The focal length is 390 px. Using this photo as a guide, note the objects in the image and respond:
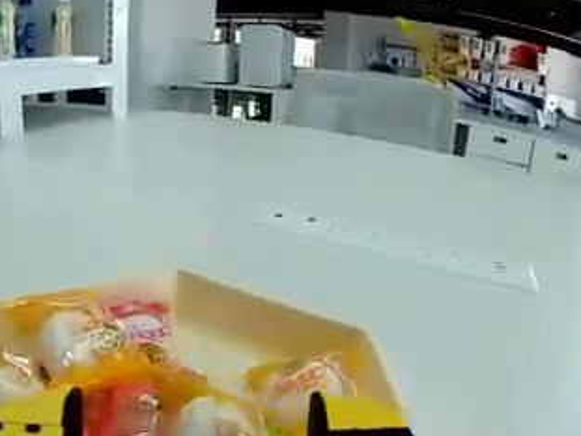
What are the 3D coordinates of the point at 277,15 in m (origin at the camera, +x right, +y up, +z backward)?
(-0.075, 3.349, -5.992)

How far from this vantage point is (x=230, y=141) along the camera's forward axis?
0.753 meters

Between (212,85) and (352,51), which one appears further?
(352,51)

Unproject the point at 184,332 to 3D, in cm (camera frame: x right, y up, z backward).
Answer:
(-5.7, -6.4, -20.6)

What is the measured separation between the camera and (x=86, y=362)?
128mm

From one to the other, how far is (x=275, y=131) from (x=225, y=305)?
2.405 feet

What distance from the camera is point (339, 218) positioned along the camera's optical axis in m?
0.421

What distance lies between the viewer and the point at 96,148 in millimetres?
612

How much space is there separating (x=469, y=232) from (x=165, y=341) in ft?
1.219

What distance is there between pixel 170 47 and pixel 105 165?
257.2 centimetres

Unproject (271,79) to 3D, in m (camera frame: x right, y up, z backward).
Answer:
(-0.091, 0.847, -2.324)

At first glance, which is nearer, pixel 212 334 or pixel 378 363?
pixel 378 363

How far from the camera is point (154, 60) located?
100.26 inches

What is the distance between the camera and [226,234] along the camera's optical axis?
35.4 cm

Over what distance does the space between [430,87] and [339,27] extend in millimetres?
6452

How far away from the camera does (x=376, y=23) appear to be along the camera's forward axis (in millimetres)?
6454

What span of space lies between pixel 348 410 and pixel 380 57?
7.415 m

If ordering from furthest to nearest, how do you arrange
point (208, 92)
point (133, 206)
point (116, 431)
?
point (208, 92) > point (133, 206) > point (116, 431)

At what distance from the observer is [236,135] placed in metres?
0.806

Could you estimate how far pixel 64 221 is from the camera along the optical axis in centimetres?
33.1

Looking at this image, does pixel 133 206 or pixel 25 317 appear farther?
pixel 133 206

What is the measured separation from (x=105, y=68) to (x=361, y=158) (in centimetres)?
66.9

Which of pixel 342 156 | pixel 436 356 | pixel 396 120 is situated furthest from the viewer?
pixel 396 120
